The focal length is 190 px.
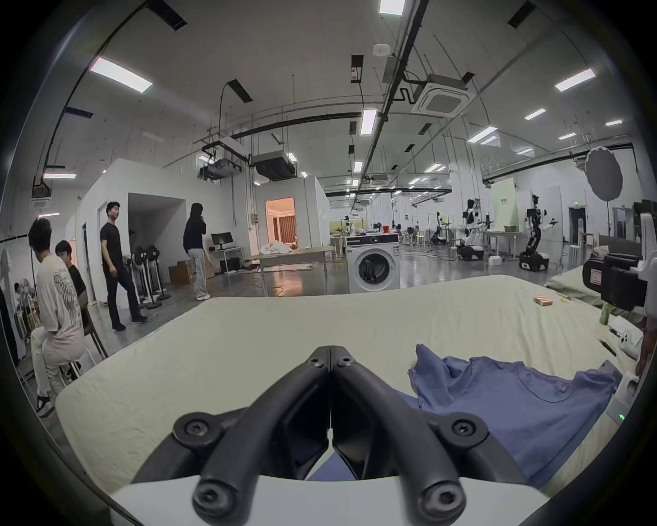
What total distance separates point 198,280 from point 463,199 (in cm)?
800.7

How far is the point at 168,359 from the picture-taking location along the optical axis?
1.416 feet

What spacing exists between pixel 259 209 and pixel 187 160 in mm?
3695

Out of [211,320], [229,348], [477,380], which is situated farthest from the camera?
[211,320]

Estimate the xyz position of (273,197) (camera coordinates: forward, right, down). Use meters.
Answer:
(6.737, -2.039, -2.441)

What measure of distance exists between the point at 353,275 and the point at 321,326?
1.43 metres

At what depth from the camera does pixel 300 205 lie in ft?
22.09

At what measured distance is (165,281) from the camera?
181.06 inches

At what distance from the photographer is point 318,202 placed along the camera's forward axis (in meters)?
6.89

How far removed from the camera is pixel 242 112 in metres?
4.54

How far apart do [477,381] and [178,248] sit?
6.20 m

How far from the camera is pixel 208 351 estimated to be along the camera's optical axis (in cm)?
51.0

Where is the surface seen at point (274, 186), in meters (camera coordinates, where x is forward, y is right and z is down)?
(6.662, -2.019, -2.867)

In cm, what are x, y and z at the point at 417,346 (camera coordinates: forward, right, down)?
(39.2, 20.4, 19.1)

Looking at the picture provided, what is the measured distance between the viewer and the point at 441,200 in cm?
717.7

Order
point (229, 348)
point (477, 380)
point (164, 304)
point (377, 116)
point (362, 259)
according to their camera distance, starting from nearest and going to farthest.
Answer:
point (477, 380), point (229, 348), point (362, 259), point (164, 304), point (377, 116)

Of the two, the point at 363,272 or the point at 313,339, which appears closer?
the point at 313,339

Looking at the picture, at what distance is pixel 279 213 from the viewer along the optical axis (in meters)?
7.20

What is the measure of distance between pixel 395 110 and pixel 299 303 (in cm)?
732.5

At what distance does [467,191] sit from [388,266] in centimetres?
606.3

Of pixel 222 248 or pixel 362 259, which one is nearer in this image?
pixel 362 259

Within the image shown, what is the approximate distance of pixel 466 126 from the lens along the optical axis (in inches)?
195.77

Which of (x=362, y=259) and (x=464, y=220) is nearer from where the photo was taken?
(x=362, y=259)
